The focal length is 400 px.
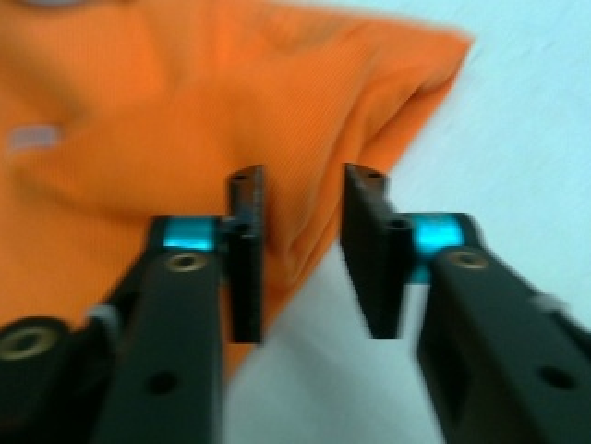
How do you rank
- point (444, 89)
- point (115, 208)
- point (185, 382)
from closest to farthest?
point (185, 382)
point (115, 208)
point (444, 89)

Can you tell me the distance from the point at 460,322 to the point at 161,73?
161 mm

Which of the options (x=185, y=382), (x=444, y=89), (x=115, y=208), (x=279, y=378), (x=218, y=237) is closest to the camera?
(x=185, y=382)

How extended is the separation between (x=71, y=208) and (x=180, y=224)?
0.083m

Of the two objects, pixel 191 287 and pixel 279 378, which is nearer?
pixel 191 287

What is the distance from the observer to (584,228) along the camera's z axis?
5.33 inches

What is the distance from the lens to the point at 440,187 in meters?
0.146

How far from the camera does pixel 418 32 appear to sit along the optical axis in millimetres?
177

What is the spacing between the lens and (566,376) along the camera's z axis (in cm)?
5.2

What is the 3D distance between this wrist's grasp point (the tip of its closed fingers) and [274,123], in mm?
49

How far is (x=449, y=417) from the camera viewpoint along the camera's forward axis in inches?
2.71

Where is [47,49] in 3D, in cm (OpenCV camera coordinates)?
(-11.3, -7.9, 17.5)

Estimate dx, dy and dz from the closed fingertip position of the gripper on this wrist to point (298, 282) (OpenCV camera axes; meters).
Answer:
(-0.001, 0.012, 0.011)

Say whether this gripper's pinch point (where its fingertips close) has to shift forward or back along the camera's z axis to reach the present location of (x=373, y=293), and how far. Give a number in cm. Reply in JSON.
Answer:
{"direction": "back", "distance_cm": 2.4}

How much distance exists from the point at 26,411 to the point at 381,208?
71 mm

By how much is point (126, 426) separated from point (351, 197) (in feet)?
0.240

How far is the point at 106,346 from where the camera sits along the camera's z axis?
6.3 cm

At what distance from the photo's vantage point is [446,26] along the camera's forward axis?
0.189 metres

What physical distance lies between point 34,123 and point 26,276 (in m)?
0.077

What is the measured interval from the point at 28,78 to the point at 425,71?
0.174 metres

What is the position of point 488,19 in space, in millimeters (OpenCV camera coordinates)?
(89, -94, 190)

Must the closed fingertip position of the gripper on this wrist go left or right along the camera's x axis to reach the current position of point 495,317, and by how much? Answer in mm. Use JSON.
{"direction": "right", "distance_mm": 28}

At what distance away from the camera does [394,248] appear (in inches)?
3.19

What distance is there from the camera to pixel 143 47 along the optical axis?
0.589 feet

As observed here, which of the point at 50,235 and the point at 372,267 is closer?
the point at 372,267

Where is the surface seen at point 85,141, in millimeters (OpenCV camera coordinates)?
(-82, -31, 152)

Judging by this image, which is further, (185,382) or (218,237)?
(218,237)
